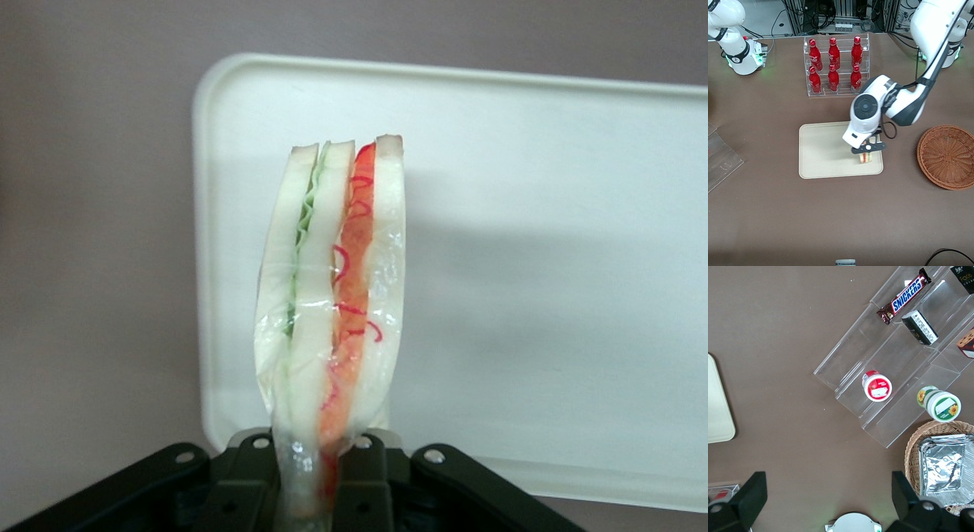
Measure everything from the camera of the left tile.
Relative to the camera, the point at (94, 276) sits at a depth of 0.285 m.
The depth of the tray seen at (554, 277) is 0.263 m.
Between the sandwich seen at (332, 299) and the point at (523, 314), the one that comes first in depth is the sandwich seen at (332, 299).
